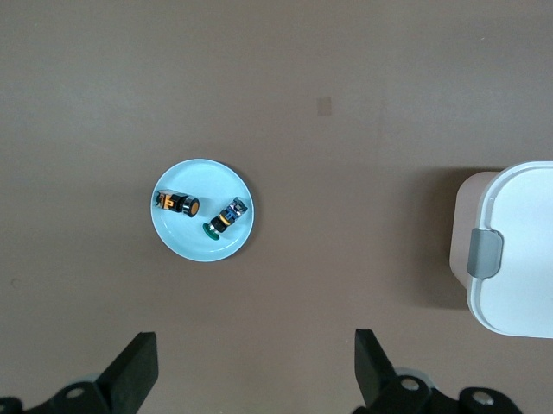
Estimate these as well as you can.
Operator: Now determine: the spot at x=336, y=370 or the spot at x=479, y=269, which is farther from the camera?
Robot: the spot at x=336, y=370
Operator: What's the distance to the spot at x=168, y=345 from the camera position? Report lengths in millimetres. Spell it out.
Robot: six hundred sixty-nine millimetres
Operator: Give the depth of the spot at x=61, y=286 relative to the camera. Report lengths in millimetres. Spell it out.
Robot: six hundred sixty-two millimetres
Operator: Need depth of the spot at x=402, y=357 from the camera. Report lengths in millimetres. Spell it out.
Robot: six hundred thirty-five millimetres
